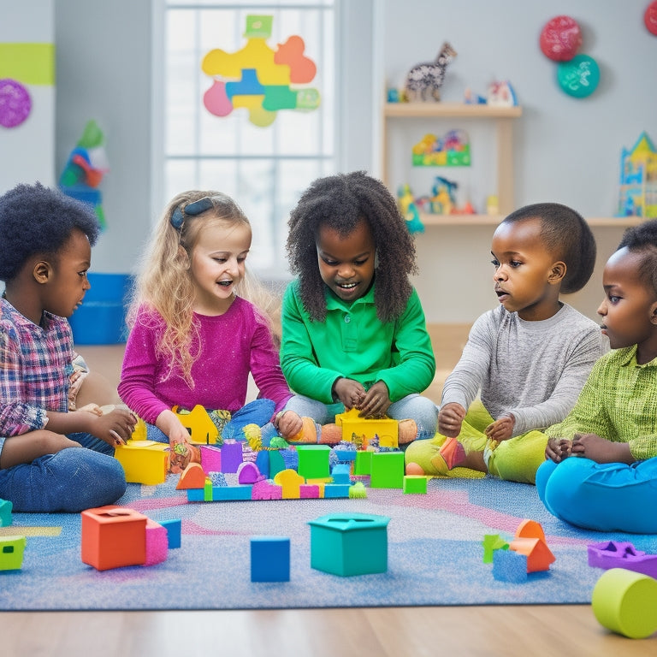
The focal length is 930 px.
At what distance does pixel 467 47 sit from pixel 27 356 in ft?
11.1

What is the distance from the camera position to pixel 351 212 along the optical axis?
2094mm

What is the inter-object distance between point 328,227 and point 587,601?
122 centimetres

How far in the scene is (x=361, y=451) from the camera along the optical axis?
182 centimetres

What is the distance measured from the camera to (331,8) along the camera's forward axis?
5.42 metres

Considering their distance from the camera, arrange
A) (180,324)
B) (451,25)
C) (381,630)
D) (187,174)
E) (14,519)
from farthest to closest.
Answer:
(187,174) > (451,25) > (180,324) > (14,519) > (381,630)

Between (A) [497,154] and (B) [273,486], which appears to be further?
(A) [497,154]

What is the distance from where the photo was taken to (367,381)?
220 centimetres

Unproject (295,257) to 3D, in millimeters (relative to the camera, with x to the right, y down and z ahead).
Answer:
(-78, -168, 2219)

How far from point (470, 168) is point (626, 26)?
1.02m

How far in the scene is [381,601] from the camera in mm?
1015

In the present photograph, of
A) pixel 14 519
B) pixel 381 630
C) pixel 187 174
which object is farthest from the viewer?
pixel 187 174

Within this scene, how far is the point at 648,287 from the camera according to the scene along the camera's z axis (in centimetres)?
142

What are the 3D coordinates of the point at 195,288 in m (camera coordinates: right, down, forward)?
(-0.32, -0.10, 2.23)

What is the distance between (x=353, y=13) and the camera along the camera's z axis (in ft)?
17.6

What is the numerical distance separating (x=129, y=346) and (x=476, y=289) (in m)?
2.78

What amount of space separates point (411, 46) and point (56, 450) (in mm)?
3393

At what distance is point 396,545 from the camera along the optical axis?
4.17ft

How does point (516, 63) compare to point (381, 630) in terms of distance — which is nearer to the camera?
point (381, 630)

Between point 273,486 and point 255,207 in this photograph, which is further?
point 255,207

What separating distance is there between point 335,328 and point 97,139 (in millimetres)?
3419

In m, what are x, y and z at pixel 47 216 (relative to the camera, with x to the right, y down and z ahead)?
(-0.49, -0.20, 1.64)

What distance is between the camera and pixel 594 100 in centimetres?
453
